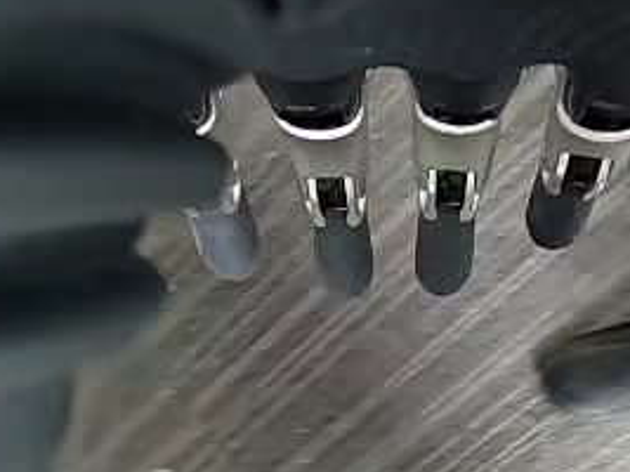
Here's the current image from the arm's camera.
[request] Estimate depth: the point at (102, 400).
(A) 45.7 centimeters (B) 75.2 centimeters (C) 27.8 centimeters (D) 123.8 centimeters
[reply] B
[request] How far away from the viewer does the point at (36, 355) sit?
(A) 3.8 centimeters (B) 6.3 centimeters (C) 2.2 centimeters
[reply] B
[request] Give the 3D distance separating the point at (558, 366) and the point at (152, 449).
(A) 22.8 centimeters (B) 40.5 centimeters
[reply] B
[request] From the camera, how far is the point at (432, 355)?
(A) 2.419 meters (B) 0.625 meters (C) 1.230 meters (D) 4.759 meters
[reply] B
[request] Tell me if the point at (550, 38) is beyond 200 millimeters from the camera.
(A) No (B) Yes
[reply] A
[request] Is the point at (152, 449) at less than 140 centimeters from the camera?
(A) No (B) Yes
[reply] B
